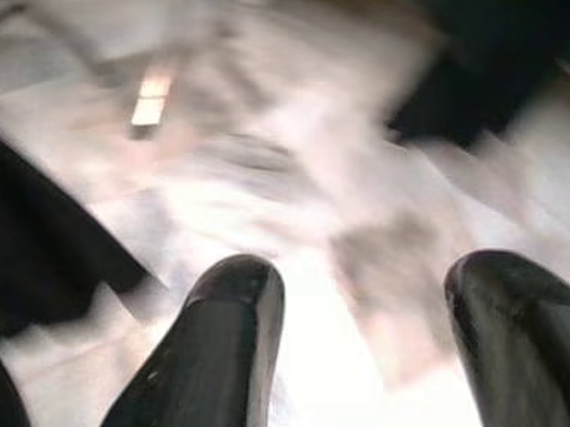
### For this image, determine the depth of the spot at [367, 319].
Looks like 99.7 cm.

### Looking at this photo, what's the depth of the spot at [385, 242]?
Roughly 111.1 cm from the viewpoint.

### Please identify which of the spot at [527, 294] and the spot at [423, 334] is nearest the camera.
The spot at [527, 294] sits closer.

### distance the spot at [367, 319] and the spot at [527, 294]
approx 94.1 cm

